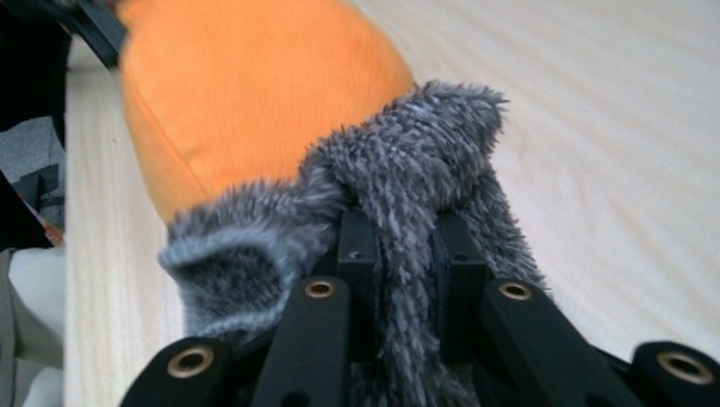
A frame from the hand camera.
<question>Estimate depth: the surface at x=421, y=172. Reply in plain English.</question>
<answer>Its depth is about 87 mm.</answer>
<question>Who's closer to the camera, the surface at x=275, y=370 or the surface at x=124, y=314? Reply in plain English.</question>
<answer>the surface at x=275, y=370</answer>
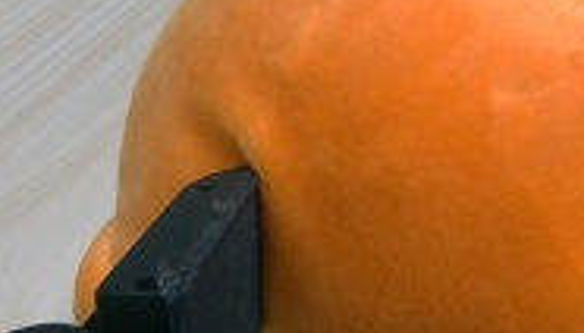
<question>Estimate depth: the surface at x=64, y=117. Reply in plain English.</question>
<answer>Its depth is about 239 mm.</answer>
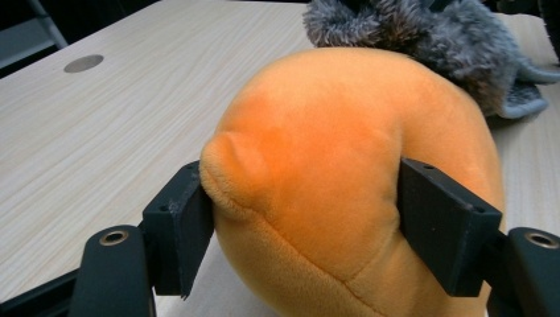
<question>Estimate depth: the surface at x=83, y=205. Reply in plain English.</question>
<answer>Its depth is about 203 mm.</answer>
